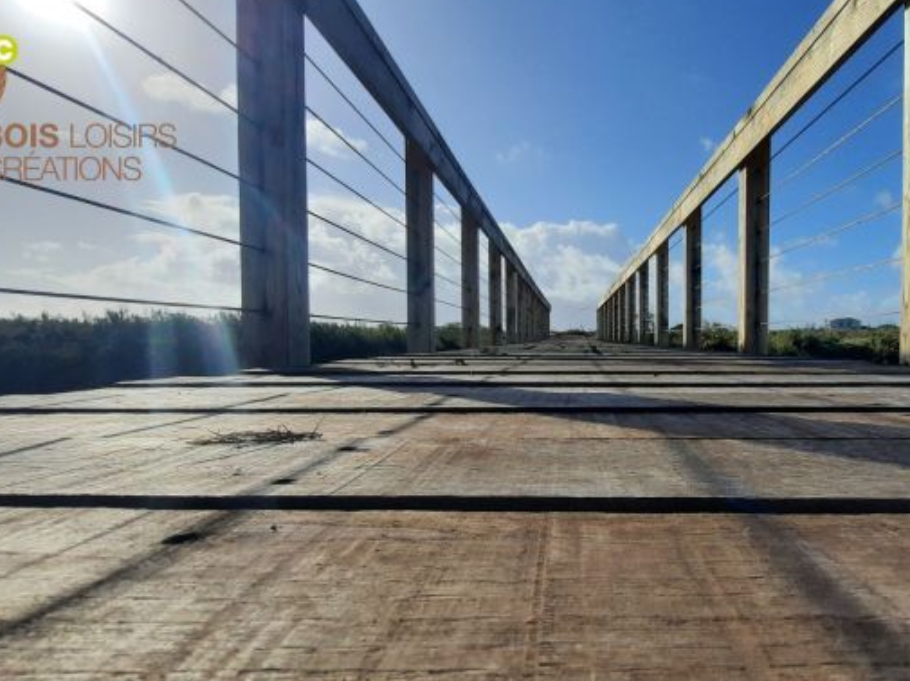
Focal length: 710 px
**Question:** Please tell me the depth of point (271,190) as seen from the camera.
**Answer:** about 201.2cm

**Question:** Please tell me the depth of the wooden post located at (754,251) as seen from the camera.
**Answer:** about 333.1cm

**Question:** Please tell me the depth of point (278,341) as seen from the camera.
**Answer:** about 201.0cm

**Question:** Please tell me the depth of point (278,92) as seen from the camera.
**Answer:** about 203.0cm

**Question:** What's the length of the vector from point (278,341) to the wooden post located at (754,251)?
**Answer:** about 221.5cm

